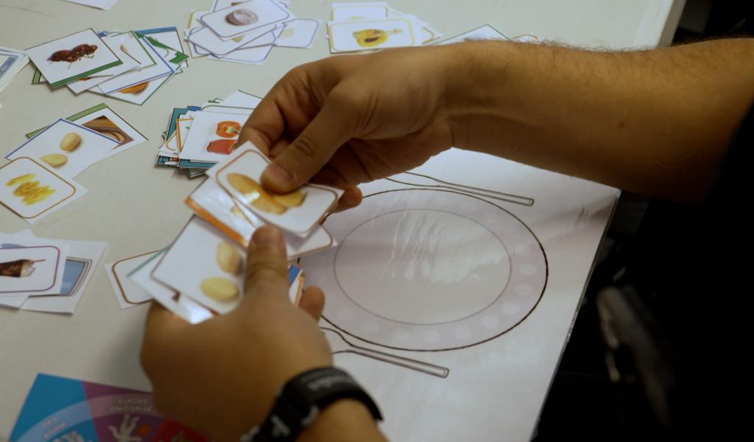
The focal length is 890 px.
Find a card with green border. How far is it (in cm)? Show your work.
Location: (72, 57)
Endpoints: (33, 62), (113, 52)
Apparent size = √((113 − 33)² + (62 − 52)²) = 81 px
Actual size ≈ 6.5 cm
Distance from the camera = focal length × actual size ÷ apparent size = 890 × 6.5 ÷ 81 = 71.4 cm
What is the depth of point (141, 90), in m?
0.693
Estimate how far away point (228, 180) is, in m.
0.514
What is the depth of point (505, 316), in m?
0.514
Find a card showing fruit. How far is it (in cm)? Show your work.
Location: (268, 202)
Endpoints: (216, 165), (322, 216)
Apparent size = √((322 − 216)² + (216 − 165)²) = 118 px
Actual size ≈ 6.8 cm
Distance from the camera = focal length × actual size ÷ apparent size = 890 × 6.8 ÷ 118 = 51.3 cm
